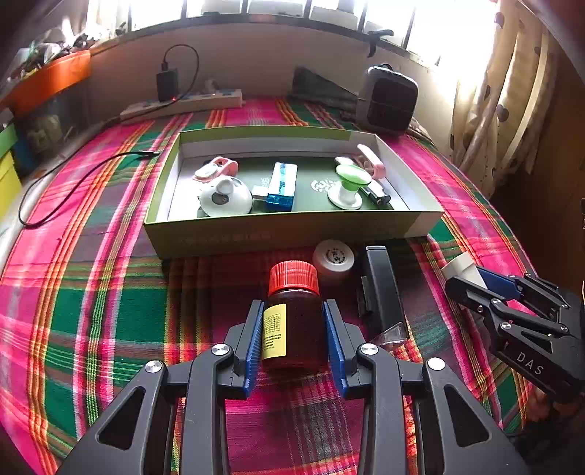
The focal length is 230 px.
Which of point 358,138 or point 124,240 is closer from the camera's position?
point 124,240

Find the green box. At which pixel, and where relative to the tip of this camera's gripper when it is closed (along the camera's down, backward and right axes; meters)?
(293, 230), offset (-0.046, -0.017, 0.001)

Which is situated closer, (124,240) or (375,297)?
(375,297)

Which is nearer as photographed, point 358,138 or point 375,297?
point 375,297

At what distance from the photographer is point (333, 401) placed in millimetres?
102

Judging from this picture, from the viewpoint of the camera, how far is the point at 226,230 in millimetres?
134

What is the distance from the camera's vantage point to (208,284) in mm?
138

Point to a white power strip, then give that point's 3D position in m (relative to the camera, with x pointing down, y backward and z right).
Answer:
(183, 104), at (-0.273, -0.328, -0.207)

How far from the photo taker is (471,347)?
12.7 cm

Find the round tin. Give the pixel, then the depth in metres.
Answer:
[333, 258], 0.142 metres

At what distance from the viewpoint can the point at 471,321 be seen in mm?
142

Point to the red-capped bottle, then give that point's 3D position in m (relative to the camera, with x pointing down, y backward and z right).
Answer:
[293,314], at (0.030, -0.099, 0.000)

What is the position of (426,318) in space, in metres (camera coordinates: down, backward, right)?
(0.053, -0.142, 0.101)

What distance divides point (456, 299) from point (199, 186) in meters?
0.242

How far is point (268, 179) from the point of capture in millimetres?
213

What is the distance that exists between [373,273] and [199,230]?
4.29 inches

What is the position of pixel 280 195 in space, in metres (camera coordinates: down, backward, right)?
(-0.042, -0.177, -0.009)

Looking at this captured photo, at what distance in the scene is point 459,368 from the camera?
116 mm

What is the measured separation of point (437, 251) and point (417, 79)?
0.586m

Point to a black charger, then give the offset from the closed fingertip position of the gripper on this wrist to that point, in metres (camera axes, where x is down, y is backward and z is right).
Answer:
(167, 86), offset (-0.350, -0.172, -0.241)

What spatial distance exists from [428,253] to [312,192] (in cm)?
12.5

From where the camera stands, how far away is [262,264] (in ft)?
0.502
